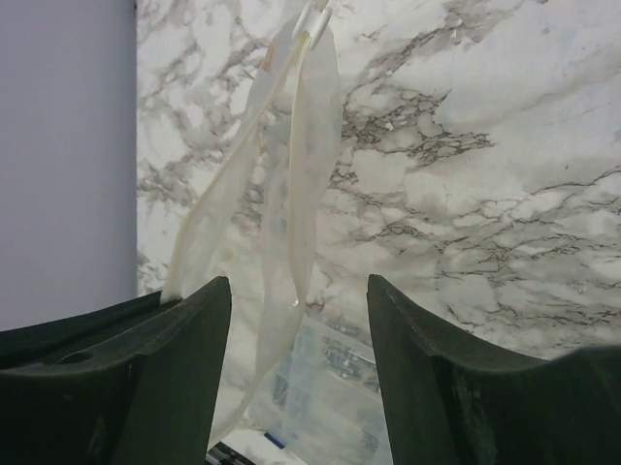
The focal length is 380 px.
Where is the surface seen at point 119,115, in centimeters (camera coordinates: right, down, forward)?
(-33.3, -20.5, 65.1)

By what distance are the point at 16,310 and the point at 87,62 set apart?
40.2cm

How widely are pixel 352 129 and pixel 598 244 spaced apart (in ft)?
0.714

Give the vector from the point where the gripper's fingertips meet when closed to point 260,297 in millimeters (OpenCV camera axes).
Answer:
(-56, 56, 304)

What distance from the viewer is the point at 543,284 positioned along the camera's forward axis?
27.0cm

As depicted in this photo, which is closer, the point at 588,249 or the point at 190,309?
the point at 190,309

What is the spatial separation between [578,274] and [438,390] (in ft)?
0.820

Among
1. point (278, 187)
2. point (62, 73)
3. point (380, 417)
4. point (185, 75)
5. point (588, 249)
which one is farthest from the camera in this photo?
point (62, 73)

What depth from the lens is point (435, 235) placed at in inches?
12.51

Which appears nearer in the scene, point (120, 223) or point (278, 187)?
point (278, 187)

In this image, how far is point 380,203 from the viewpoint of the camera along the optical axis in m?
0.349

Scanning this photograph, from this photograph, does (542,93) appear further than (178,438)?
Yes

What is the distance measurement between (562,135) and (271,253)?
0.975ft

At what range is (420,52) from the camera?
31.9 cm

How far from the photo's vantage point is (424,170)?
1.055 ft

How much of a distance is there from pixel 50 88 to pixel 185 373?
0.655 metres

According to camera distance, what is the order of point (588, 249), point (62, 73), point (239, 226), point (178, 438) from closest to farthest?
point (178, 438), point (588, 249), point (239, 226), point (62, 73)

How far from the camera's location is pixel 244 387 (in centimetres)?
47.9

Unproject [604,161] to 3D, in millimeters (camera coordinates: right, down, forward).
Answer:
(190, -48, 245)

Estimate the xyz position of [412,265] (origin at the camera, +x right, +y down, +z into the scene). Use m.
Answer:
(0.087, 0.027, 0.331)

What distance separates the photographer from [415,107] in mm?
324

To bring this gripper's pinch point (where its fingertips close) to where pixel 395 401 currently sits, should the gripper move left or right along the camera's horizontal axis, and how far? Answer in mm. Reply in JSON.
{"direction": "right", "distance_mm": 27}

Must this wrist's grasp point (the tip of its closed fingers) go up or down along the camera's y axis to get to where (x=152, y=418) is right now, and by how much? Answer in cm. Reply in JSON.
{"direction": "down", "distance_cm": 1.8}

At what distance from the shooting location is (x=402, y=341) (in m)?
0.090

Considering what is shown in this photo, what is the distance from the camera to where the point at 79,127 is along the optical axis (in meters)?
0.605

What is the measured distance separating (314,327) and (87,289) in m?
0.444

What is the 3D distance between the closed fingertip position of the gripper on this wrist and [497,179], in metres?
0.209
